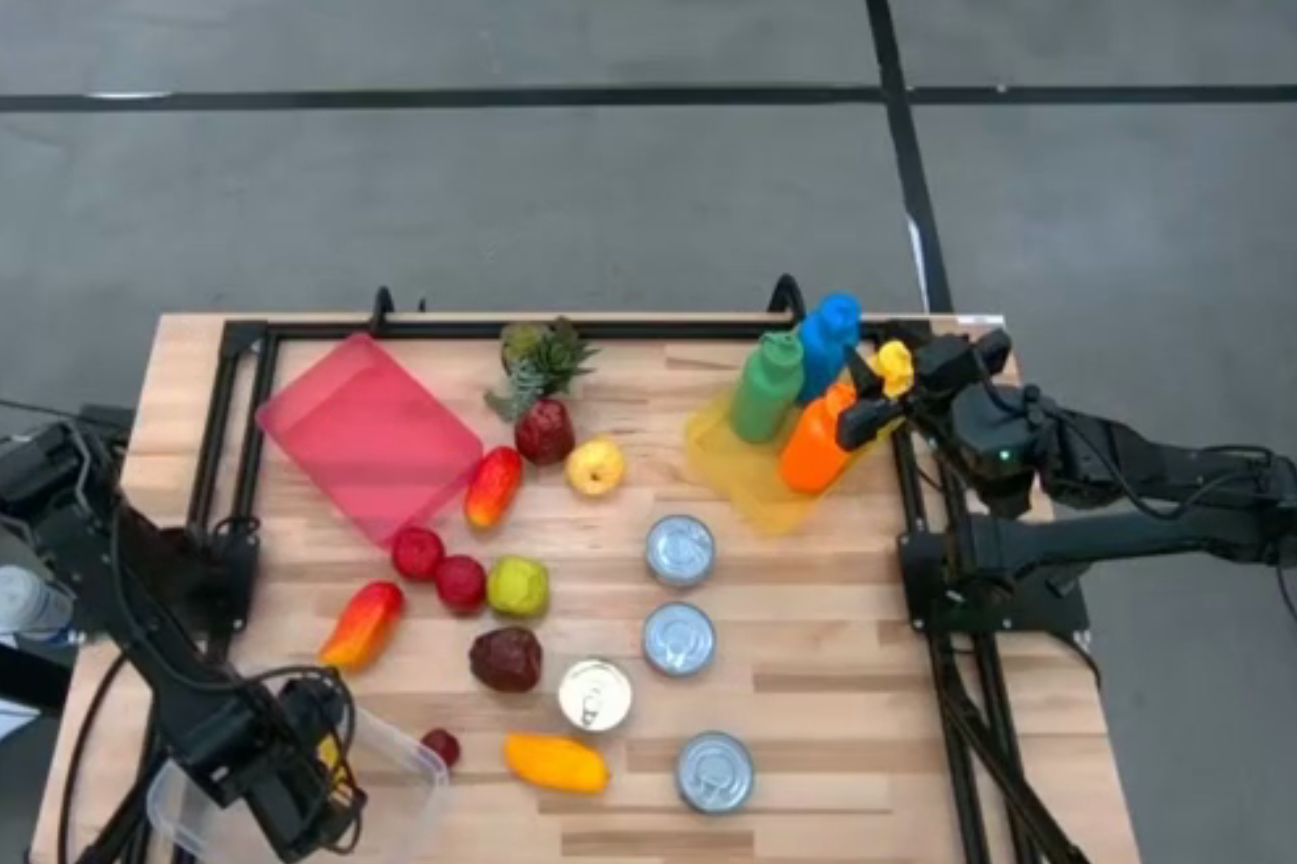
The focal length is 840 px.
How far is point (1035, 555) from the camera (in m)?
0.88
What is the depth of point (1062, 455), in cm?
68.6
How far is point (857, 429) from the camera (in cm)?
76.7
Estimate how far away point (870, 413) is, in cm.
76.7
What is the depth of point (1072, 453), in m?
0.70
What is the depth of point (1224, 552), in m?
0.80
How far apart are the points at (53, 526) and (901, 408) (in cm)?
72.4
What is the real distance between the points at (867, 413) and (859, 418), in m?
0.009
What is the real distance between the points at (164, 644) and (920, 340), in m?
0.72
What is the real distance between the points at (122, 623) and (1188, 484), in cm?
86.7
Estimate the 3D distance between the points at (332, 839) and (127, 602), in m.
0.29
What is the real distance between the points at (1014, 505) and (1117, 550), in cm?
19.6
